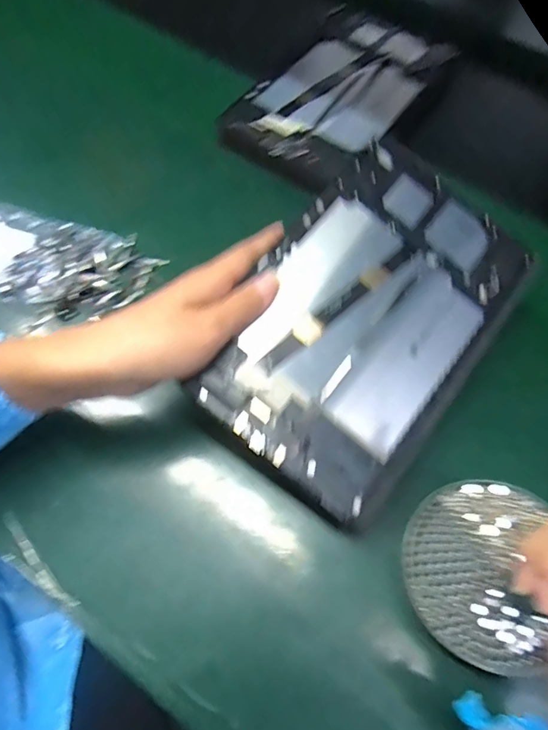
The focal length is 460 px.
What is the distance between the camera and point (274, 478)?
327 millimetres

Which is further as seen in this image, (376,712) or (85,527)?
(85,527)

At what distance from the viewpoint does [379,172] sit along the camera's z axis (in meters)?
0.342

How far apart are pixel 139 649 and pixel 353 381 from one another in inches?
8.55

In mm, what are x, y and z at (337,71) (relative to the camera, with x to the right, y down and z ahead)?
(68, -311, 503)

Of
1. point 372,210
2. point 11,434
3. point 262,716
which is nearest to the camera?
point 262,716

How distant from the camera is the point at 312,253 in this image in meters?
0.322

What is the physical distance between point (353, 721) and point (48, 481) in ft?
0.851

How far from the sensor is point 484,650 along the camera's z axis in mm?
276

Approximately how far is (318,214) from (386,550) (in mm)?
235

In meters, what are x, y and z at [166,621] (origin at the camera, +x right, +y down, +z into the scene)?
(-0.069, 0.165, 0.287)

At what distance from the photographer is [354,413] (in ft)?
0.953

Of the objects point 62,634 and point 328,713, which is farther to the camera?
point 62,634

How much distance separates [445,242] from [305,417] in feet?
0.548

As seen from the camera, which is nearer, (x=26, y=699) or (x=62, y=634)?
(x=26, y=699)

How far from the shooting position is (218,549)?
307 millimetres

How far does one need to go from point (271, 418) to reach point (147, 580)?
138 millimetres

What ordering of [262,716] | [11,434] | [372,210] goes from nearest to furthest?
[262,716]
[11,434]
[372,210]

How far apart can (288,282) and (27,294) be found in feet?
0.727

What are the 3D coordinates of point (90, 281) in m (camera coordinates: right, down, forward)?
(-0.155, -0.070, 0.392)

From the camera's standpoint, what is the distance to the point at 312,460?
27.9 cm

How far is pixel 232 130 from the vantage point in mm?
463

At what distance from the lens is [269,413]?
0.284m
